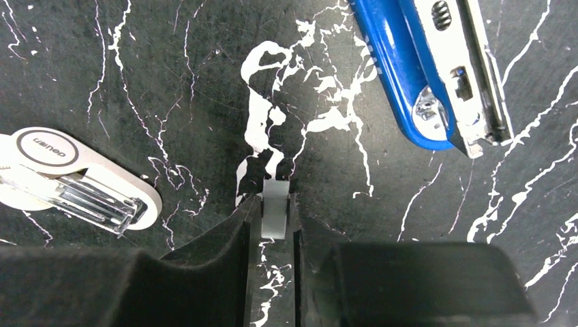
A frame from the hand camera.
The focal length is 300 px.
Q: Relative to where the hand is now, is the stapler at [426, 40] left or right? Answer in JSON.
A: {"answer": "right"}
